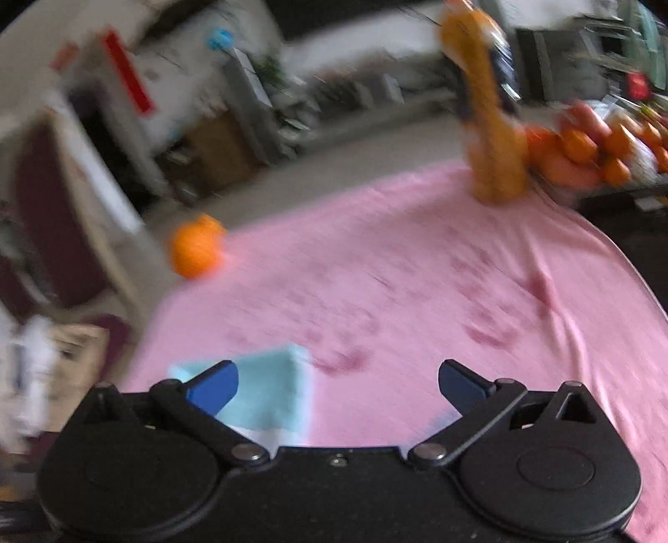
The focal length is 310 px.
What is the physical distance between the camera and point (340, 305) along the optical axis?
13.99 inches

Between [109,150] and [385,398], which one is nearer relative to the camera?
[385,398]

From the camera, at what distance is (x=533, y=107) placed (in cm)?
155.4

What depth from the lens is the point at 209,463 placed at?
49mm

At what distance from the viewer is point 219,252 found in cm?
53.6

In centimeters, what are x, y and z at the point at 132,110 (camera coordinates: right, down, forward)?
(-210.0, -179.6, 222.0)

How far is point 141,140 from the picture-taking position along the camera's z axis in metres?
2.522

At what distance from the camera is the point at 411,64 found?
173.1 cm

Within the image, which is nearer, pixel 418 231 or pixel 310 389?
pixel 310 389

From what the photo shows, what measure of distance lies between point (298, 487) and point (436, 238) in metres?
0.368

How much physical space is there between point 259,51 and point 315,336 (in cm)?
236.8

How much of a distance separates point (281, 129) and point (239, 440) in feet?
7.749

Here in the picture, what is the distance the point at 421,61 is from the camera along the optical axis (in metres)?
1.695

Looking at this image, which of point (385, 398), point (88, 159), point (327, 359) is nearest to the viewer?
point (385, 398)

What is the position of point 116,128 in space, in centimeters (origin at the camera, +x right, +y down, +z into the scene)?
(-244.9, -174.6, 238.6)

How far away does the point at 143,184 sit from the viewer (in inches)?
124.03

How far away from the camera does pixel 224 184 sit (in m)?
2.193

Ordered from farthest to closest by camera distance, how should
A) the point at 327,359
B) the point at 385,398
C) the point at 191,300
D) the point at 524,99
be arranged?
the point at 524,99 > the point at 191,300 > the point at 327,359 > the point at 385,398

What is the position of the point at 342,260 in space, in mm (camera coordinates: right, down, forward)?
(3, -38, 418)

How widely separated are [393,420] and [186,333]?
1.146 feet

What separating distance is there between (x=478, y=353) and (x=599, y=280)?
0.516ft

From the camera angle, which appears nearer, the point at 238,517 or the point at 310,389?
the point at 238,517

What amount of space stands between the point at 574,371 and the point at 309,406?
236mm
